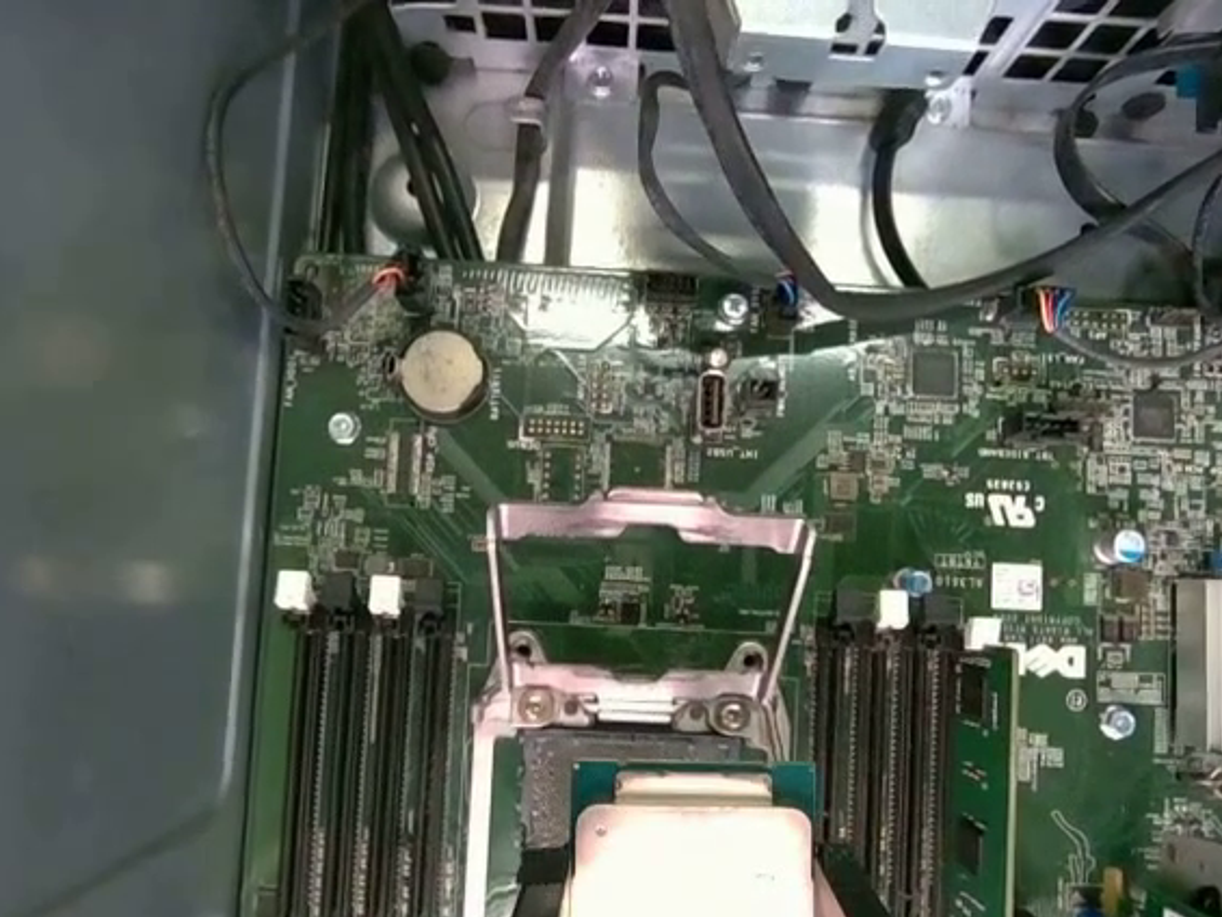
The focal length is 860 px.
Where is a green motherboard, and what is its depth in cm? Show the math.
Location: (972, 466)
Edge pixels: (264, 625), (1175, 625)
Apparent size = 1175 − 264 = 911 px
Real size ≈ 22.5 cm
Distance from the camera = focal length × real size ÷ apparent size = 860 × 22.5 ÷ 911 = 21.2 cm
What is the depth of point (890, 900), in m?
0.204
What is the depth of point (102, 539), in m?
0.143
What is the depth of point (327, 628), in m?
0.200
